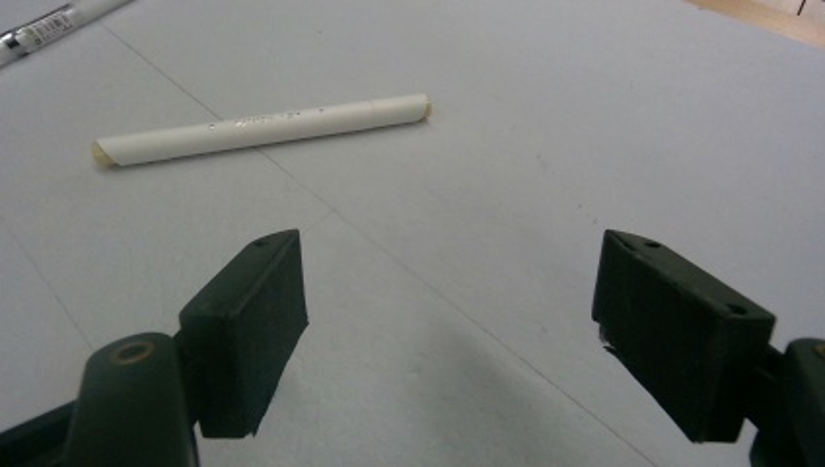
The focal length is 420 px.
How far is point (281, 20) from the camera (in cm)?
26.0
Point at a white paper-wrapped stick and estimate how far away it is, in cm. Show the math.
Pixel: (261, 125)
Opposite edges: (94, 155), (431, 106)
Span in the image = √((431 - 94)² + (155 - 106)²) = 341 px
Physical span ≈ 14.7 cm
Depth = focal length × physical span / span in the image = 420 × 14.7 / 341 = 18.1 cm
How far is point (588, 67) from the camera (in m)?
0.24
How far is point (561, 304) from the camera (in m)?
0.15
